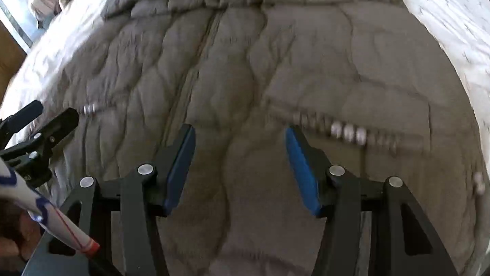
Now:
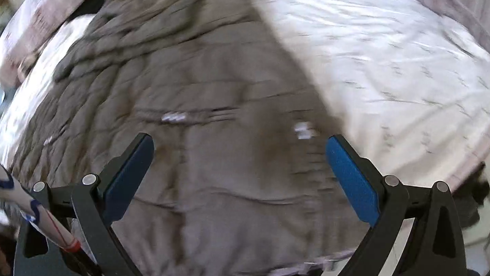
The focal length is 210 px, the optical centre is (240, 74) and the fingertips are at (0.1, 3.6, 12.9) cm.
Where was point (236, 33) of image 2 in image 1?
[397, 20]
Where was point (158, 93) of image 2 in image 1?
[310, 82]
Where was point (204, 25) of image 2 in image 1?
out of view
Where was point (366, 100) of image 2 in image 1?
out of view
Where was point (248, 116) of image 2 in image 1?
[442, 157]
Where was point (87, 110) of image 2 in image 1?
[165, 75]
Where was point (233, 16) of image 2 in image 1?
out of view
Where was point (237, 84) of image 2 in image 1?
[423, 104]
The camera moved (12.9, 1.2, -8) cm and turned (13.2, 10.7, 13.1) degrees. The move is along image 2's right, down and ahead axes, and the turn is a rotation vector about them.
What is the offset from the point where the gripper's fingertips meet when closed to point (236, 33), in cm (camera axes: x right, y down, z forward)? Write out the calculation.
Same point in image 1: (397, 20)
Lens distortion: too large to triangulate
Depth by eye ≈ 30.5 cm
Right of the camera = (x - centre x) × depth / focal length = (236 - 240) × 30.5 / 210 = -0.6 cm
Down from the camera = (y - centre y) × depth / focal length = (33 - 74) × 30.5 / 210 = -6.0 cm
From the fingertips = (right, down, depth) - fingertips = (-0.6, -6.0, 30.5) - (0.1, 3.6, 12.9) = (-0.7, -9.6, 17.6) cm
Between the fingers? no
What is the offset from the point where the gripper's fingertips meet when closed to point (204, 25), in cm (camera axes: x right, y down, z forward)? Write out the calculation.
Same point in image 1: out of view, so can't triangulate
Depth by eye ≈ 34.0 cm
Right of the camera ≈ -5.9 cm
Down from the camera ≈ -8.1 cm
From the fingertips = (right, down, depth) - fingertips = (-5.9, -8.1, 34.0) - (0.1, 3.6, 12.9) = (-6.0, -11.7, 21.1) cm
Between the fingers? no
